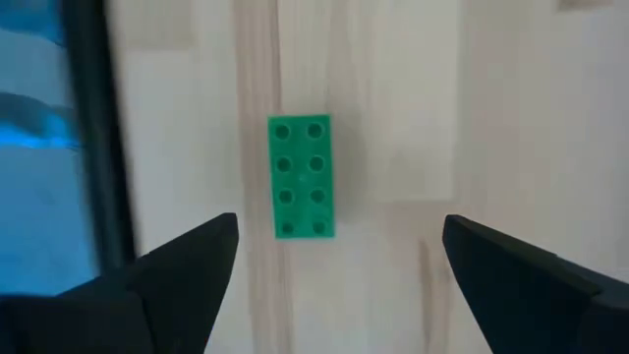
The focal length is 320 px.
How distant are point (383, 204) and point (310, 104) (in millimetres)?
69

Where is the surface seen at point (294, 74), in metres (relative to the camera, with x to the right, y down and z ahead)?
(-0.010, -0.055, 0.174)

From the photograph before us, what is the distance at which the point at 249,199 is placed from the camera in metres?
0.186

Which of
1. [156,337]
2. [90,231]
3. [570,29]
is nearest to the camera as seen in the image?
[156,337]

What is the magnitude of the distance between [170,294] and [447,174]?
0.153 meters

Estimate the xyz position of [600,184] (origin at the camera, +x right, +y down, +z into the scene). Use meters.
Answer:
(0.155, 0.006, 0.170)

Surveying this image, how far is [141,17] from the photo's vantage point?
176 mm

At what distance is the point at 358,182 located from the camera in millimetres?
179

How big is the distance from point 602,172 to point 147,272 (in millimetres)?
218

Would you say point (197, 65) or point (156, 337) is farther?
point (197, 65)

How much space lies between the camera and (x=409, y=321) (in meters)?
0.187

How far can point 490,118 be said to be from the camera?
0.557ft

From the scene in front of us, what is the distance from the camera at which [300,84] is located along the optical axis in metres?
0.175

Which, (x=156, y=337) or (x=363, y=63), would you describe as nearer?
(x=156, y=337)

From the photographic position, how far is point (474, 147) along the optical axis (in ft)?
0.565

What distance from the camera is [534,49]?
0.536ft

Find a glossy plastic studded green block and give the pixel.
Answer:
[301, 176]

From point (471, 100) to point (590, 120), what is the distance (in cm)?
6.3
